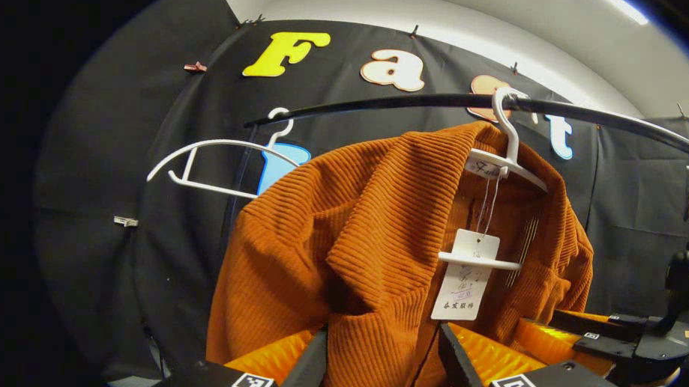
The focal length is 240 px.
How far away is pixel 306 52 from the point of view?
80.2cm

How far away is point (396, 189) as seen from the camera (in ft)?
0.446

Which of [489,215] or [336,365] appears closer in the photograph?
[336,365]

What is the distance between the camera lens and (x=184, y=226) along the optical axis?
0.761 metres

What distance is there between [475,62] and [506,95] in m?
0.919

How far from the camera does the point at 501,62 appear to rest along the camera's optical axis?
0.820 meters

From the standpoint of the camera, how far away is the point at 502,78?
0.763m

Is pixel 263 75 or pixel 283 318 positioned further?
pixel 263 75

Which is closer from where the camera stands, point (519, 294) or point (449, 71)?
point (519, 294)

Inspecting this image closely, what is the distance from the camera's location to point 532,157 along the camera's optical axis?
15.9 cm

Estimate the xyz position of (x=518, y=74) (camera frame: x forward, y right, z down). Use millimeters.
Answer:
(773, 761, -682)

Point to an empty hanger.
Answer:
(229, 143)

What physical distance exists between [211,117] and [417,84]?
776mm

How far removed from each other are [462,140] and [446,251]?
0.335 ft

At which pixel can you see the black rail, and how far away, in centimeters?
(396, 103), 25.9 centimeters

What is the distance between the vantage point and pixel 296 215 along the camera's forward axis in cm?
14.5

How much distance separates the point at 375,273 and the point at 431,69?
944mm

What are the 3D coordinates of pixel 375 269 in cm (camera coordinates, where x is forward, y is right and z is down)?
(11.6, 1.5, 4.4)

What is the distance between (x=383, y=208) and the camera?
131mm
